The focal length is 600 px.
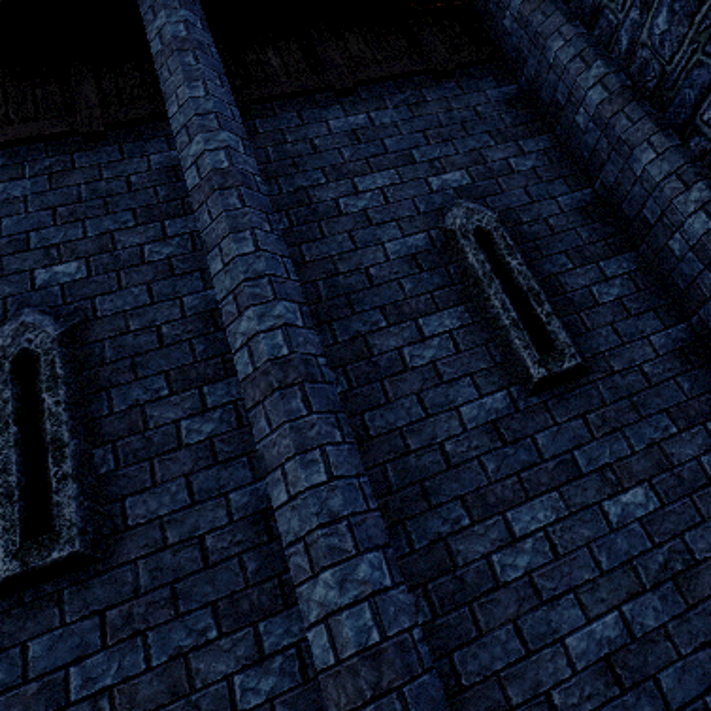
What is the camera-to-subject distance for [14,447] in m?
4.09

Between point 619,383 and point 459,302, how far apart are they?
53.1 inches

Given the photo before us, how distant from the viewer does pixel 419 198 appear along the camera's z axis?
511cm

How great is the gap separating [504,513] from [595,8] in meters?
4.36

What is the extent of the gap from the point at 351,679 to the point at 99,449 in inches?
86.5

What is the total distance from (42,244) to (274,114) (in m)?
2.21

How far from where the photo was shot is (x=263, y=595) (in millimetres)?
3826

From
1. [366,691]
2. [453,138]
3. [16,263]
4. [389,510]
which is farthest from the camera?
[453,138]

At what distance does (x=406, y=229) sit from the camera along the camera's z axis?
496cm

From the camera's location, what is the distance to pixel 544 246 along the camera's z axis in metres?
4.91

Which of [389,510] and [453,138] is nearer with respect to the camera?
[389,510]

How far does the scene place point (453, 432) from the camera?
422 centimetres

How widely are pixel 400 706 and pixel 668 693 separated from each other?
5.89 feet

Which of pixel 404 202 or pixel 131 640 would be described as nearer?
pixel 131 640

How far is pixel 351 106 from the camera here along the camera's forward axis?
5593 millimetres

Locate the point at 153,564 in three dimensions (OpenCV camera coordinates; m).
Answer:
(-1.12, 1.16, 3.90)

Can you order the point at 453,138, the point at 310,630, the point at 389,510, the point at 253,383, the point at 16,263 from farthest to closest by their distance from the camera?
the point at 453,138
the point at 16,263
the point at 389,510
the point at 253,383
the point at 310,630

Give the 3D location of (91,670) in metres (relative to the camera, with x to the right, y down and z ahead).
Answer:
(-1.34, 1.60, 3.69)

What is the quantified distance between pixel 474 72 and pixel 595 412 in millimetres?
3759

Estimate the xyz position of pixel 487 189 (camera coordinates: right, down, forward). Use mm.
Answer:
(1197, -1502, 5171)

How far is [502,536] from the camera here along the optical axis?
393cm

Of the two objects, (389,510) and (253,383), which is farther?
(389,510)

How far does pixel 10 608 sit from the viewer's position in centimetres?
382
